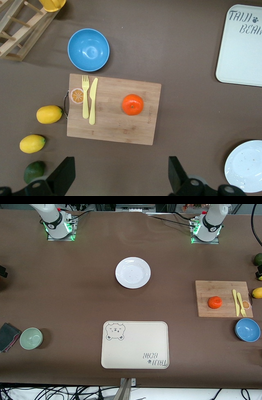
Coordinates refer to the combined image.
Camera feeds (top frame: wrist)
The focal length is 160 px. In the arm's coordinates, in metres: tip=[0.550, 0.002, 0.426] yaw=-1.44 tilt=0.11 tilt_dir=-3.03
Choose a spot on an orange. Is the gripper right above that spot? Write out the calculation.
Orange: pixel (132, 105)
Going straight down, the gripper lands at: (129, 95)
Gap right in the picture ≈ 0.010 m
Gap up in the picture ≈ -0.028 m
Picture right, in the arm's axes = (cos(yaw), sin(yaw)) = (cos(-1.44), sin(-1.44)) = (0.130, -0.991)
Picture up, in the arm's axes = (-sin(yaw), cos(yaw)) = (0.991, 0.130)
Move = gap right × picture right + gap up × picture up = 0.010 × (0.130, -0.991) + (-0.028) × (0.991, 0.130) = (-0.026, -0.014) m
Target = tip + move = (0.550, 0.002) + (-0.026, -0.014) = (0.524, -0.012) m
Distance to move = √((-0.026)² + (-0.014)²) = 0.030 m
Lined up (within 0.02 m)? 0.030 ≥ 0.02, so no
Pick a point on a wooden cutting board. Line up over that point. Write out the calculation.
Wooden cutting board: pixel (115, 127)
Going straight down, the gripper lands at: (129, 95)
Gap right in the picture ≈ -0.058 m
Gap up in the picture ≈ -0.125 m
Picture right, in the arm's axes = (cos(yaw), sin(yaw)) = (cos(-1.44), sin(-1.44)) = (0.130, -0.991)
Picture up, in the arm's axes = (-sin(yaw), cos(yaw)) = (0.991, 0.130)
Move = gap right × picture right + gap up × picture up = -0.058 × (0.130, -0.991) + (-0.125) × (0.991, 0.130) = (-0.131, 0.041) m
Target = tip + move = (0.550, 0.002) + (-0.131, 0.041) = (0.419, 0.043) m
Distance to move = √((-0.131)² + 0.041²) = 0.137 m
Lined up before the move (within 0.02 m)? 0.137 ≥ 0.02, so no
